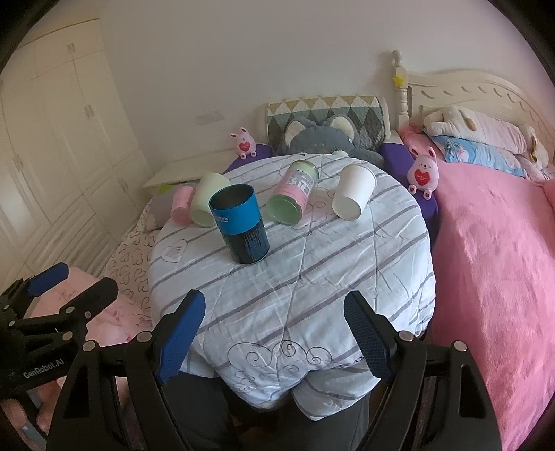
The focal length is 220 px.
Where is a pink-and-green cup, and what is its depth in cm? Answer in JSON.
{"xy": [295, 197], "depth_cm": 34.7}
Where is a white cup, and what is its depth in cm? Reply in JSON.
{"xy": [354, 196], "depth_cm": 32.1}
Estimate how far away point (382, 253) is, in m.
0.285
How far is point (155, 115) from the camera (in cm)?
147.7
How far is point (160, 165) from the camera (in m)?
1.880
